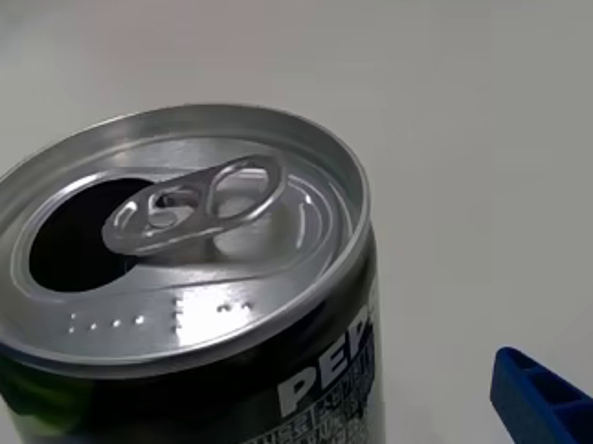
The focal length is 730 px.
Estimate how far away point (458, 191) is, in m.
0.252
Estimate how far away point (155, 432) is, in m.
0.074
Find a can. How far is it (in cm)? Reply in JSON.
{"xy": [191, 353], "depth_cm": 7.1}
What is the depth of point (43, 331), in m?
0.076
